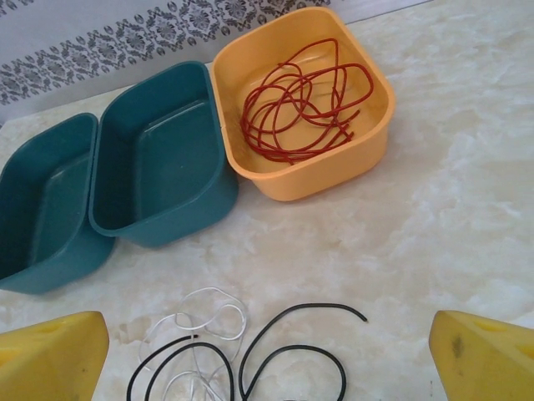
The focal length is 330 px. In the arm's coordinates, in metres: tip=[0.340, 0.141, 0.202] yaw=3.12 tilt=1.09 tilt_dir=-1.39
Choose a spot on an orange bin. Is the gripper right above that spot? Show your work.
Orange bin: at (244, 63)
Where the gripper would land: (360, 388)
Offset right in the image ≈ -0.086 m
Offset up in the image ≈ 0.382 m
Image right, in the arm's axes = (cos(yaw), sin(yaw)) = (cos(3.12), sin(3.12)) = (-1.000, 0.022)
Image up, in the arm's axes = (-sin(yaw), cos(yaw)) = (-0.022, -1.000)
Move = offset right · image right + offset up · image up = -0.086 · (-1.000, 0.022) + 0.382 · (-0.022, -1.000) = (0.078, -0.384) m
Goal = tip + move = (0.340, 0.141) + (0.078, -0.384) = (0.418, -0.243) m
Distance to move = √(0.078² + (-0.384)²) = 0.392 m
Lined up (within 0.02 m)? 0.392 ≥ 0.02, so no
